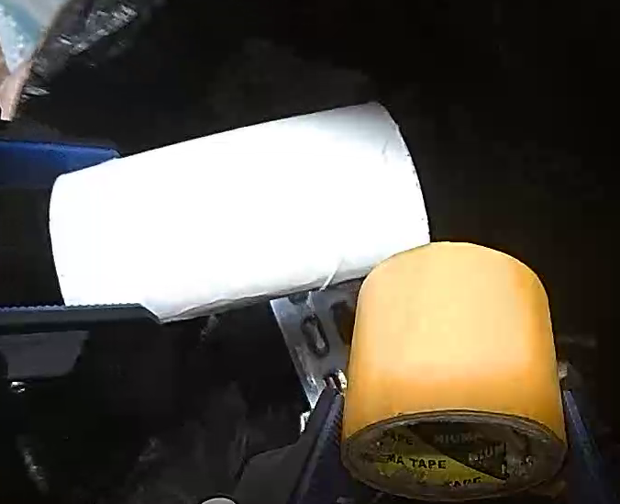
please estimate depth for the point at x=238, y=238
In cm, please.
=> Maybe 14.2 cm.
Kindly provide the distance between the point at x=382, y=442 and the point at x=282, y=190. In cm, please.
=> Approximately 6.9 cm.
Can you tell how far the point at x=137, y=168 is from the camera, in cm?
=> Looks like 14.8 cm.
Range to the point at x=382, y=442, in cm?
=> 10.8 cm from the camera.
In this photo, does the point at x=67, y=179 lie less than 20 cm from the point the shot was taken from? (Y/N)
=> Y
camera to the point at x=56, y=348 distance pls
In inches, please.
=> Estimated at 4.7 in.
